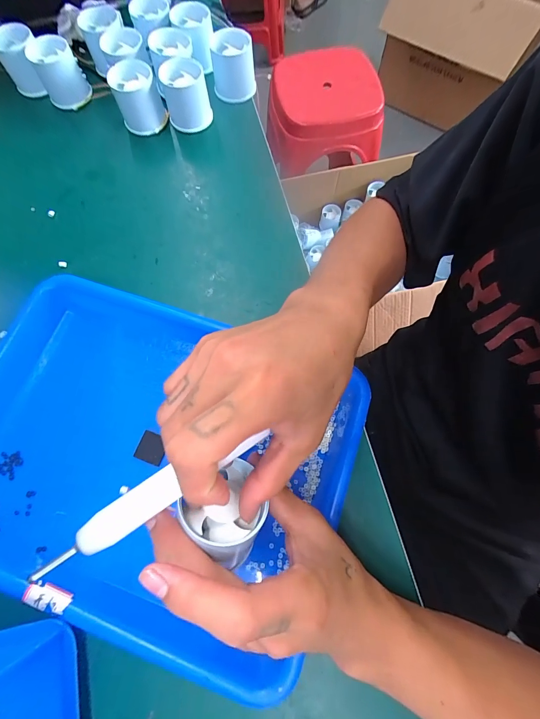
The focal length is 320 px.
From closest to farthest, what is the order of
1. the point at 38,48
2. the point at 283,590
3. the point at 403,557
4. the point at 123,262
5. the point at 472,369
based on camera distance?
the point at 283,590
the point at 403,557
the point at 472,369
the point at 123,262
the point at 38,48

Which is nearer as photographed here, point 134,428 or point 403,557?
point 403,557

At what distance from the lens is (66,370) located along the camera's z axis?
1.006 feet

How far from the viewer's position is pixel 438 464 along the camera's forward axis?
0.385 metres

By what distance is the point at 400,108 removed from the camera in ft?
4.057

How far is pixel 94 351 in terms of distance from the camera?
309 mm

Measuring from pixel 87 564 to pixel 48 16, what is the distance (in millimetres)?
685

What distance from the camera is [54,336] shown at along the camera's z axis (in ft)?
1.013

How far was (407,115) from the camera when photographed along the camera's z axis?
1.267m

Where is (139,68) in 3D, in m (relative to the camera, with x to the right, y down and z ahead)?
(-0.156, -0.348, 0.380)

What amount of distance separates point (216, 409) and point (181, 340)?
0.193 meters

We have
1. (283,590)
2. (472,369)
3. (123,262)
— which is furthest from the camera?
(123,262)

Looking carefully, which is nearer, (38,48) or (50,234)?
(50,234)

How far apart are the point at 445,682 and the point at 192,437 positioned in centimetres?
22.4

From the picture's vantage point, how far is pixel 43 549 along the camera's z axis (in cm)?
26.3

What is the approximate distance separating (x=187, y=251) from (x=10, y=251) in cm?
19.7

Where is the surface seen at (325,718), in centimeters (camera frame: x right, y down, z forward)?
(4.1, 26.3, 23.3)

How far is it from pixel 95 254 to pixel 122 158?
0.145m

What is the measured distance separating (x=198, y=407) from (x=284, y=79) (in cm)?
94.6

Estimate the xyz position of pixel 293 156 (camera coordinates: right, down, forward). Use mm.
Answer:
(65, -556, 869)

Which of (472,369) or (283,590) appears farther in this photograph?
(472,369)

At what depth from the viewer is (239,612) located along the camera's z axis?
0.131 metres

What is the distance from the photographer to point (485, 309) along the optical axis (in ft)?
0.757
